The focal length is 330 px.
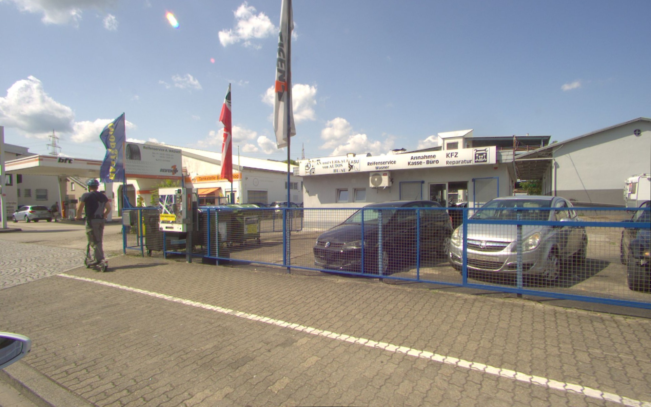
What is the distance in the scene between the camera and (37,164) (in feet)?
80.7

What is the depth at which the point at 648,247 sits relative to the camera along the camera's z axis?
4.21 m

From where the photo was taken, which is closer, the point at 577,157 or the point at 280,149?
the point at 280,149

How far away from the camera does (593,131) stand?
26.3m

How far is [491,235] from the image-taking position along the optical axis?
537cm

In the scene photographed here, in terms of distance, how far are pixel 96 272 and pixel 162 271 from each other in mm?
1565

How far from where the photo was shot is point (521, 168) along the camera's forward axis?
37409 millimetres

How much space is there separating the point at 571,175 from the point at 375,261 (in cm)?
2876

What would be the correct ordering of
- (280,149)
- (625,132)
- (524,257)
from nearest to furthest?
1. (524,257)
2. (280,149)
3. (625,132)

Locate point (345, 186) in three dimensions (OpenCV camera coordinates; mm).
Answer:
(961, -1100, 16496)

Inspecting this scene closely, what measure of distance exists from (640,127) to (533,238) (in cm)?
2931

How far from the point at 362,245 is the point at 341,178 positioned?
11.1m

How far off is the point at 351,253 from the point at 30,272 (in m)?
7.20

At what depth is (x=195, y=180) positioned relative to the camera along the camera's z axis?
1326 inches

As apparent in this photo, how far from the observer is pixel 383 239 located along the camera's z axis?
556cm

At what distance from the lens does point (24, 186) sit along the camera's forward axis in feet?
156

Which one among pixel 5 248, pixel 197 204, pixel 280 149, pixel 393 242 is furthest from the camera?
pixel 5 248

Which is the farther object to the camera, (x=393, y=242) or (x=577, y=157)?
(x=577, y=157)

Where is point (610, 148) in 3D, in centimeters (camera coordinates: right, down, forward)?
(2237, -466, 2613)

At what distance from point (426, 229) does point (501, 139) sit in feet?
245

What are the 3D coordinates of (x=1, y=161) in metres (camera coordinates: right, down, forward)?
(-19.76, -2.81, 20.30)

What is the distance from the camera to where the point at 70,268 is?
7.67 m

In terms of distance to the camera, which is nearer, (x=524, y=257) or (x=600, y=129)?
(x=524, y=257)
